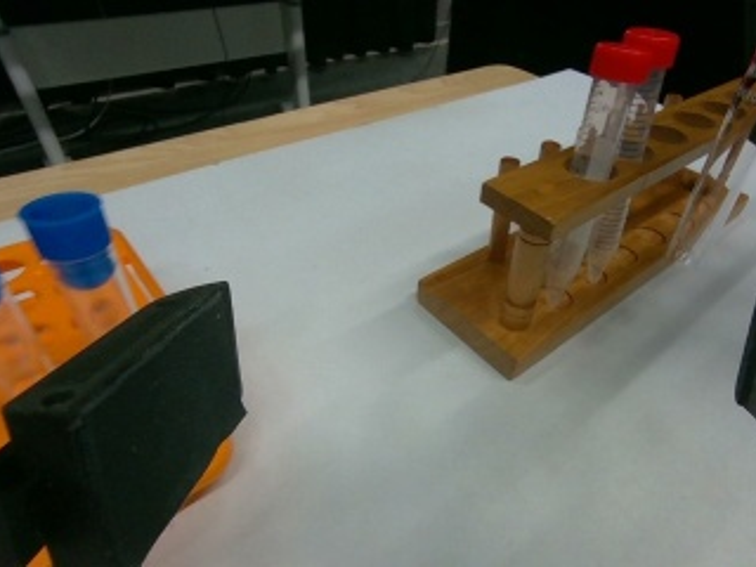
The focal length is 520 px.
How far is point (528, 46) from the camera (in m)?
1.22
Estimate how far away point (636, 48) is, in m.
0.19
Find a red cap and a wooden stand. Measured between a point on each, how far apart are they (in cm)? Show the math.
Red cap: at (622, 62), depth ≈ 18.2 cm
Wooden stand: at (478, 294), depth ≈ 25.4 cm
Difference across the image ≈ 9.6 cm
Depth difference = 25.4 - 18.2 = 7.2 cm
Total distance = √(difference across the image² + depth difference²) = √(9.6² + 7.2²) = 12.0 cm
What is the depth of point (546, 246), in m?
0.21
